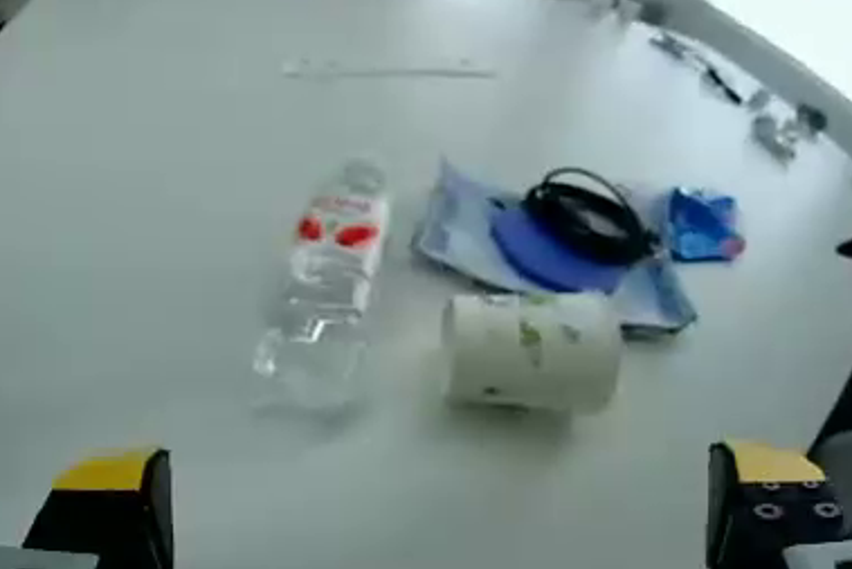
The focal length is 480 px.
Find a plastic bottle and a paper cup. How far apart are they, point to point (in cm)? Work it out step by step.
Plastic bottle: pixel (313, 342), depth ≈ 21.0 cm
Paper cup: pixel (518, 349), depth ≈ 21.7 cm
Gap across the image ≈ 9.5 cm
Depth gap = 21.7 - 21.0 = 0.7 cm
Straight-line distance = √(gap across the image² + depth gap²) = √(9.5² + 0.7²) = 9.5 cm
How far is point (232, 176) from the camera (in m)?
0.348
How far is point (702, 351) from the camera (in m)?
0.319
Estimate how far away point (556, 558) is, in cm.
19.3
